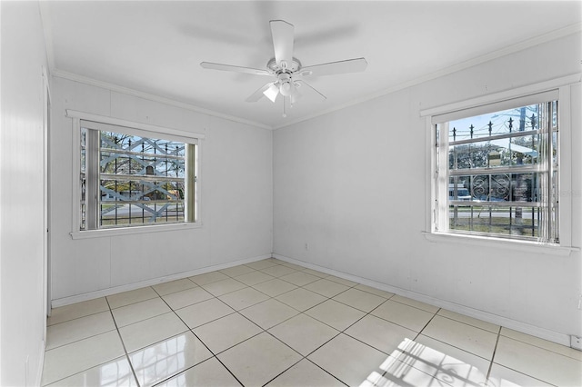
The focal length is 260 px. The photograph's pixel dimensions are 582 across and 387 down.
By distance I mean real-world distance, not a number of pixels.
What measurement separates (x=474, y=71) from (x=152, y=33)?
3.12 metres

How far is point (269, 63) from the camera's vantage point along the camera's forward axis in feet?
8.13

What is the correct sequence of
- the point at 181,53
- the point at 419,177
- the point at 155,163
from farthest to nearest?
the point at 155,163
the point at 419,177
the point at 181,53

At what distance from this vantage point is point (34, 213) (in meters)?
1.63

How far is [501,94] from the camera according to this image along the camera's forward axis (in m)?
2.48

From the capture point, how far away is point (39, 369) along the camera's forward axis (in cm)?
174

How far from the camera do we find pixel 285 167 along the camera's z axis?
4801 millimetres

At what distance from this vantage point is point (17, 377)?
1.14 metres

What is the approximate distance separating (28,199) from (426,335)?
122 inches

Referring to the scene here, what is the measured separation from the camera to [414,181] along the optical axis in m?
3.10

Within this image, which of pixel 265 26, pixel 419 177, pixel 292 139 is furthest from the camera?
pixel 292 139

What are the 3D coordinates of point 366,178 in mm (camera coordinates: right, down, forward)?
(1061, -210, 3568)

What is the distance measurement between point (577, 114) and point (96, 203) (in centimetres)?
497

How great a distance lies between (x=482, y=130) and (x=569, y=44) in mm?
869

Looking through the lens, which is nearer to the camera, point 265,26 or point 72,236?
point 265,26

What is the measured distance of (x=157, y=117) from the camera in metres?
3.62

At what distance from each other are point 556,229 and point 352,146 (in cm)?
231

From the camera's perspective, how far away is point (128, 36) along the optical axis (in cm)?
225

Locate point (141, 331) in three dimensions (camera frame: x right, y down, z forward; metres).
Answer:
(-1.39, 1.28, 2.38)

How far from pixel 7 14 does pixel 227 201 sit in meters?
3.50

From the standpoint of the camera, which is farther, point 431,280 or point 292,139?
point 292,139

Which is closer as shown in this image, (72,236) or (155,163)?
(72,236)

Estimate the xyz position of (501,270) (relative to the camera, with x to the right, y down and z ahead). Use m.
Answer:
(2.06, 0.75, 2.49)
